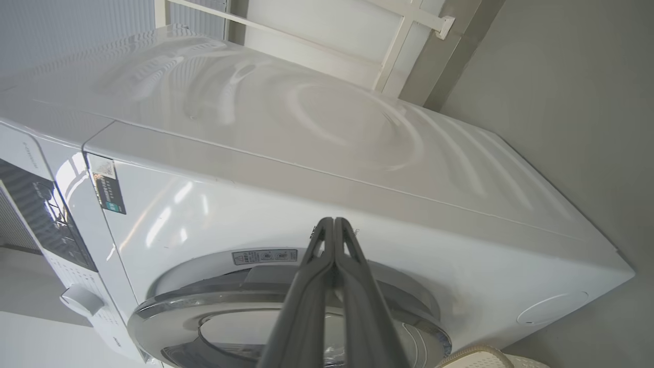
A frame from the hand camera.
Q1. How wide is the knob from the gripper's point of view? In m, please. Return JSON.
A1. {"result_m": 0.035}

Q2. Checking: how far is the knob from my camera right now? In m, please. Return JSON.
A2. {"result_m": 0.349}

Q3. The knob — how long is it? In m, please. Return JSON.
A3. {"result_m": 0.053}

